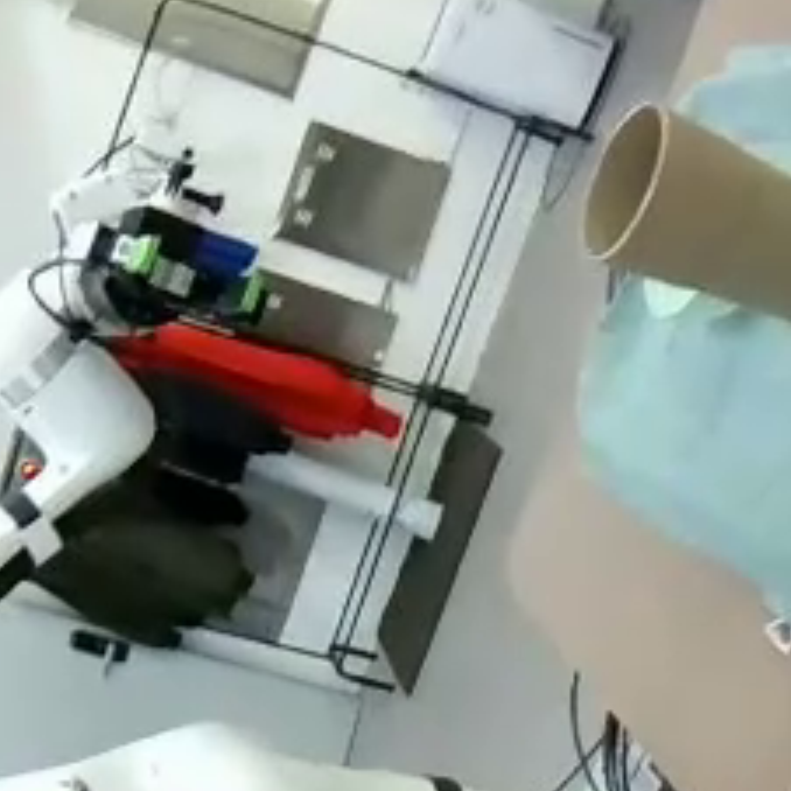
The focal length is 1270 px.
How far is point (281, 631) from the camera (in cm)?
427.2
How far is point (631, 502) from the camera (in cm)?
87.5
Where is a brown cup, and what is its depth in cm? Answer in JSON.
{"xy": [691, 211], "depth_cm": 58.7}
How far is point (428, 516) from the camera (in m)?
4.216
